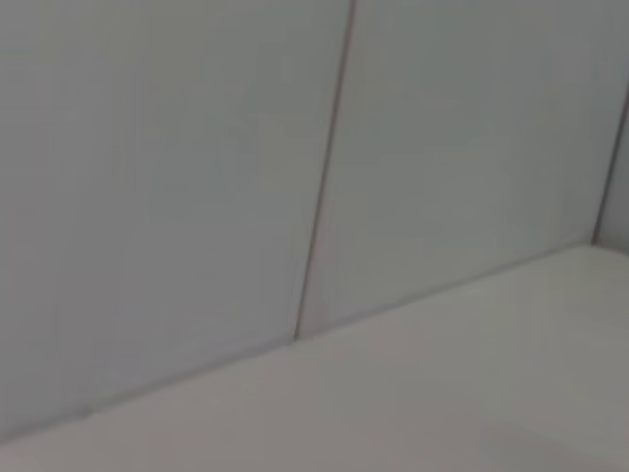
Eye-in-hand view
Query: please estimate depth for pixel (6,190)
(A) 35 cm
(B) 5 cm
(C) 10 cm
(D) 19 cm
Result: A
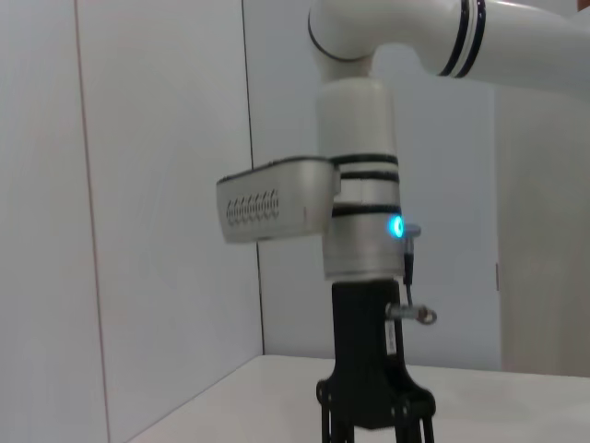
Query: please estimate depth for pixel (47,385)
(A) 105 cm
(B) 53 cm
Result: B
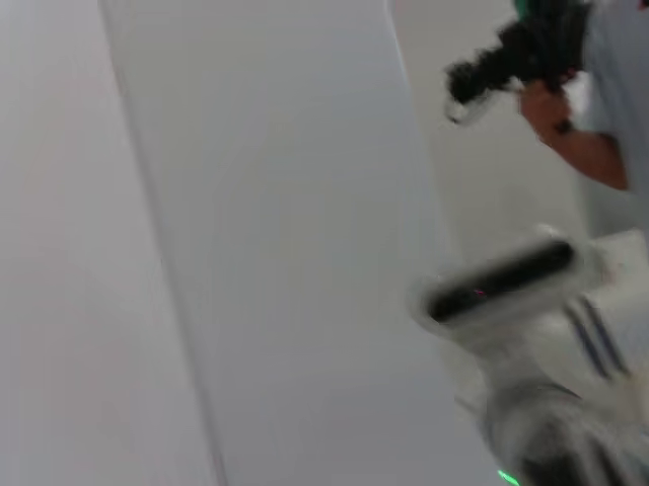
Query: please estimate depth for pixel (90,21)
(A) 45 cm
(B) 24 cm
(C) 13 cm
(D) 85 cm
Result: D
